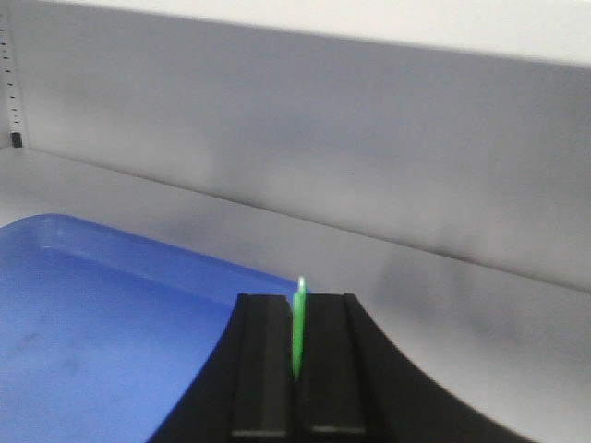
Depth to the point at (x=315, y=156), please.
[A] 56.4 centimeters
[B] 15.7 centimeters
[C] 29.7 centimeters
[A] 56.4 centimeters

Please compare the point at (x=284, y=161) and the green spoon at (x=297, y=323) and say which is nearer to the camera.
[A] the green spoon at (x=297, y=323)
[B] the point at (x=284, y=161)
[A] the green spoon at (x=297, y=323)

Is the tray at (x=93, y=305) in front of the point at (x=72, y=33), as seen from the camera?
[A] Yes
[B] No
[A] Yes

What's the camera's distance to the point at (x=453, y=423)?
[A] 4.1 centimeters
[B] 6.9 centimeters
[B] 6.9 centimeters

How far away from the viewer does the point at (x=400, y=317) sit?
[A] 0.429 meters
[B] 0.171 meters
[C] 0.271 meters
[A] 0.429 meters

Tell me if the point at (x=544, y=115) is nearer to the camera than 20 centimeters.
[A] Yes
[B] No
[B] No

